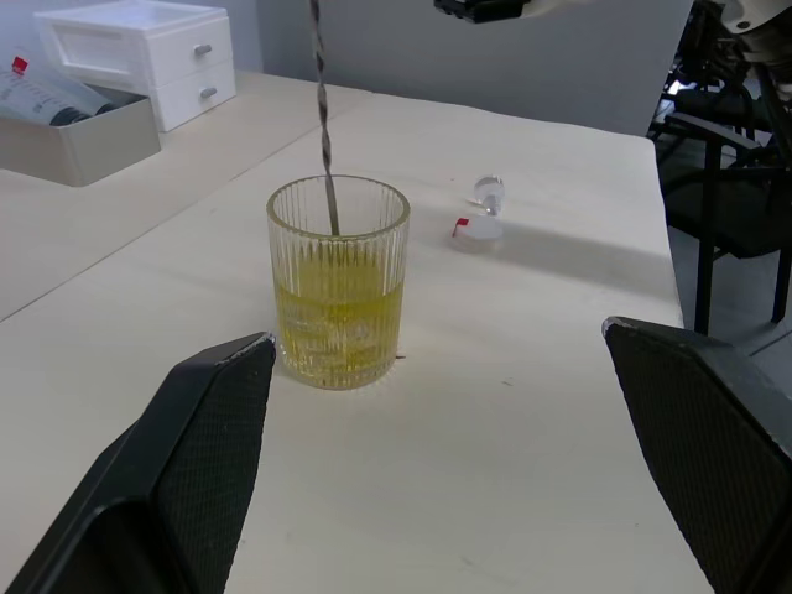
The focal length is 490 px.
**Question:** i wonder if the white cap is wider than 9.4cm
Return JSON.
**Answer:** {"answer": false}

